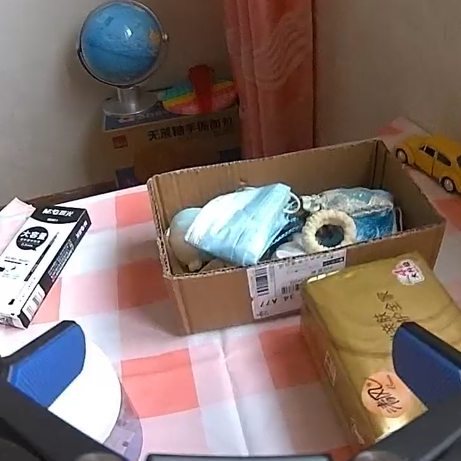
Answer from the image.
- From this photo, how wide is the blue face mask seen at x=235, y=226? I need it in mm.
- 60mm
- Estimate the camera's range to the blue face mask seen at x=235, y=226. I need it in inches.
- 13.4in
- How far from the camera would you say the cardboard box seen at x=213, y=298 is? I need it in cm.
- 34.5cm
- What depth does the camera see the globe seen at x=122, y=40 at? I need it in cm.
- 100.5cm
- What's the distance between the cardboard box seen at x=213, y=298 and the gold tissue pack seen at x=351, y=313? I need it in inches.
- 4.1in
